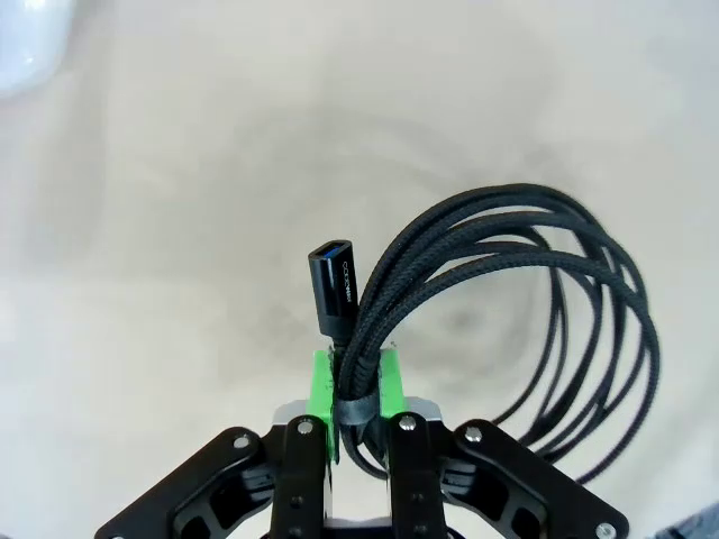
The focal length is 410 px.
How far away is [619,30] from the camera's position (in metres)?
0.170

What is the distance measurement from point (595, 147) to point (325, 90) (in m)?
0.147

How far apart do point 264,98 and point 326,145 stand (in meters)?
0.037

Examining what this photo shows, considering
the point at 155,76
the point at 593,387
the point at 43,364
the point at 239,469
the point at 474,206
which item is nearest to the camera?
the point at 239,469

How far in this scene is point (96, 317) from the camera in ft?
0.635

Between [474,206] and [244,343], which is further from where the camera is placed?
[244,343]

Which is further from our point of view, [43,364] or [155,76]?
[43,364]

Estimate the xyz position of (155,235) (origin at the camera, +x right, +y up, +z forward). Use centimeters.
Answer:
(-10.1, 2.0, 18.5)

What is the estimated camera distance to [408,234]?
0.133 meters

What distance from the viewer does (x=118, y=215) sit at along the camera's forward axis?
18.0cm

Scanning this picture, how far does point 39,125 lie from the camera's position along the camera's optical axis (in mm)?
162

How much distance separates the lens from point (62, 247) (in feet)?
0.596

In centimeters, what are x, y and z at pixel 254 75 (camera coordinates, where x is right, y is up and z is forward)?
(-4.8, 9.2, 16.8)

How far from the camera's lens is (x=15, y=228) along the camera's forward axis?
0.175 metres

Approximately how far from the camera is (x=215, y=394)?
21.1 cm

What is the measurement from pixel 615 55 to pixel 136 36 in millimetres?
257

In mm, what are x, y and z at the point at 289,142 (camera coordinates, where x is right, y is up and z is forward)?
(-32, 62, 179)

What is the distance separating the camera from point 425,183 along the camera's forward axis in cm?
18.9

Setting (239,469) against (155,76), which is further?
(155,76)

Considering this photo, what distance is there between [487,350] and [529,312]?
0.032 meters

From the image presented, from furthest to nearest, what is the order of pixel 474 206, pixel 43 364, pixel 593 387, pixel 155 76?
pixel 593 387 → pixel 43 364 → pixel 155 76 → pixel 474 206

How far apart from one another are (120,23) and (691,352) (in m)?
0.431

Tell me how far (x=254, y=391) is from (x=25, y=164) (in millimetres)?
186
